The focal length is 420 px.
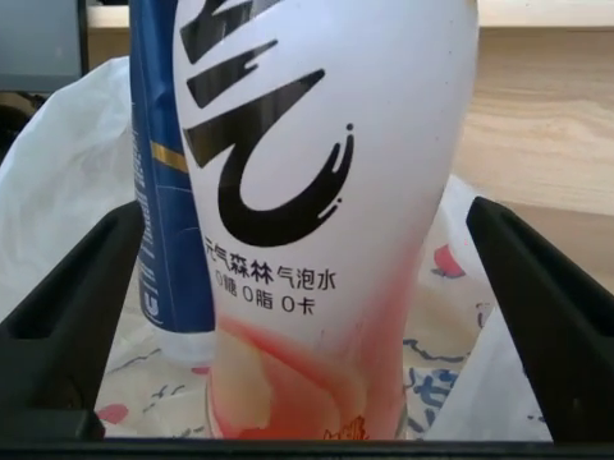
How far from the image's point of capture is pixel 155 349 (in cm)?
21.2

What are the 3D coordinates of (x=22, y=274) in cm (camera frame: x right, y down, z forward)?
(-12.6, 2.0, 17.6)

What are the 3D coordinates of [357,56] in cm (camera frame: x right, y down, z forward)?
(0.8, -2.7, 6.7)

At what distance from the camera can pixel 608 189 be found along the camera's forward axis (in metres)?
0.404

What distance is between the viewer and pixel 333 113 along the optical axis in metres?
0.070

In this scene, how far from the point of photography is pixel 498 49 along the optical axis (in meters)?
0.374

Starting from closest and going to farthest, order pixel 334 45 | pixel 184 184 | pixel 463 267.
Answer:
pixel 334 45
pixel 184 184
pixel 463 267

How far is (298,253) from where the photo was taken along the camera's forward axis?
83 millimetres

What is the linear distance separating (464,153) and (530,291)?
35.5cm

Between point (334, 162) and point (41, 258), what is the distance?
0.585ft

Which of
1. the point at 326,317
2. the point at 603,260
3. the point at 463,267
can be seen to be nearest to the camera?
the point at 326,317

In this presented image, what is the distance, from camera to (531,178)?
41.7 centimetres

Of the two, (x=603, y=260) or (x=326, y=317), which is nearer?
(x=326, y=317)

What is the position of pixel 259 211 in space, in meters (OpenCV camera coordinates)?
(-0.009, -0.004, 0.081)

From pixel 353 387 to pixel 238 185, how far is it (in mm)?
58

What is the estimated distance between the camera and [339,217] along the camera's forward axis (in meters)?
0.079

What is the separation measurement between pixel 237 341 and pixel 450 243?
157 millimetres

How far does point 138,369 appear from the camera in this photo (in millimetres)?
200

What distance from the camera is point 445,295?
0.242 meters

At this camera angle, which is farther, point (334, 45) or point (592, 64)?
point (592, 64)

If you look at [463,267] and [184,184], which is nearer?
[184,184]

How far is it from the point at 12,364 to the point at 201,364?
150 mm

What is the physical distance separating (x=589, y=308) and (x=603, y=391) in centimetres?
2.0
